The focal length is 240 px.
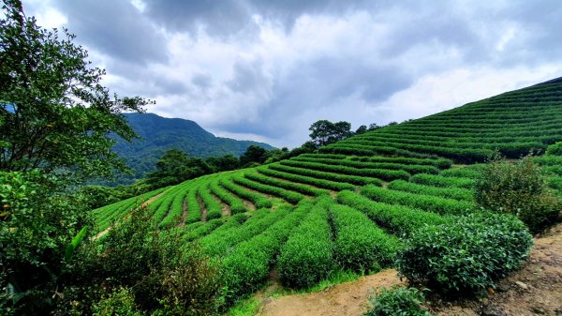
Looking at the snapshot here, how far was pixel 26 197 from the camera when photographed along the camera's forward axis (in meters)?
4.08

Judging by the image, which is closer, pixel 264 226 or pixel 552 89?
pixel 264 226

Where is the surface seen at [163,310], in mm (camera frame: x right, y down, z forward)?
(-2519, 3271, 5051)

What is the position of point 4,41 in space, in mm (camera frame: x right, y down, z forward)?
(-6779, -2845, 5773)

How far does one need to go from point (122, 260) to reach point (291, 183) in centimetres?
2222

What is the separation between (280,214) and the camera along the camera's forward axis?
17938 millimetres

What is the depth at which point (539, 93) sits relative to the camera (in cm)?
3731

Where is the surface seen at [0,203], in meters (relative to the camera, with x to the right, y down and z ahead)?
(-5.35, 0.86, 4.49)

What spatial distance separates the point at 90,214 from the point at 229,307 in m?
5.16

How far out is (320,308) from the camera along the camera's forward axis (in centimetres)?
665

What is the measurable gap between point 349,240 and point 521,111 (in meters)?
40.1

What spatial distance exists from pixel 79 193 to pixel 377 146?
1276 inches

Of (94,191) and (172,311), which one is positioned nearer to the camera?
(172,311)

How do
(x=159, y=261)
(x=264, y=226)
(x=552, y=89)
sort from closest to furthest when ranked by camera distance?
1. (x=159, y=261)
2. (x=264, y=226)
3. (x=552, y=89)

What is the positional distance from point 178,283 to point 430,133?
3716 cm

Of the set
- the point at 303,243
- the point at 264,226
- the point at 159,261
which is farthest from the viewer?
the point at 264,226

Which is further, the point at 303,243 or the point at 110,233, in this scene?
the point at 303,243

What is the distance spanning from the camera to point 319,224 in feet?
43.2

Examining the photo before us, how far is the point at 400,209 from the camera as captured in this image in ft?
43.2

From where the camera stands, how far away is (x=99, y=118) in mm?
7238

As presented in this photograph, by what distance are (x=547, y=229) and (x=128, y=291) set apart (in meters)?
12.3

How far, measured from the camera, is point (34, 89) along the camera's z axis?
5.52 metres

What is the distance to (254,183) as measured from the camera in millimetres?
30375
